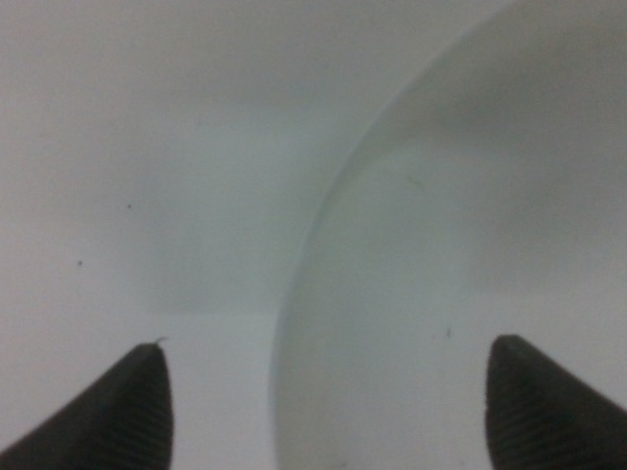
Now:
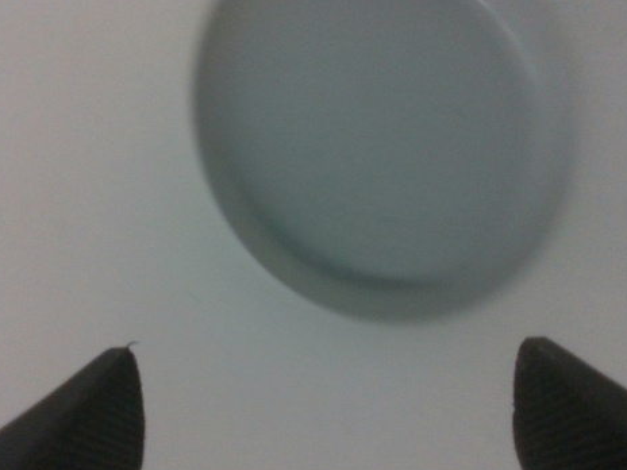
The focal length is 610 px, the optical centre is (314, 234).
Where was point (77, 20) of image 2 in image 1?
out of view
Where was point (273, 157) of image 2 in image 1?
out of view
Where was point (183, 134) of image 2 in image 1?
out of view
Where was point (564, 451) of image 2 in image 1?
on the gripper
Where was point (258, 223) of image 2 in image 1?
out of view
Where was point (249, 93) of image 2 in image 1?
out of view
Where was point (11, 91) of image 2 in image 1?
out of view
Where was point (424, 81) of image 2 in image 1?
out of view
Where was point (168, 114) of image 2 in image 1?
out of view
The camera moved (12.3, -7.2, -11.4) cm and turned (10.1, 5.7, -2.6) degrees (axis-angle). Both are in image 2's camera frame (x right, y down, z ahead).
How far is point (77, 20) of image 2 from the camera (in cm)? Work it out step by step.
Match in image 1: out of view, so can't triangulate
Depth by eye ≈ 28.1 cm
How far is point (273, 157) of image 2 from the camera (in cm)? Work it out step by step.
Match in image 1: out of view, so can't triangulate
Depth by eye ≈ 29.3 cm
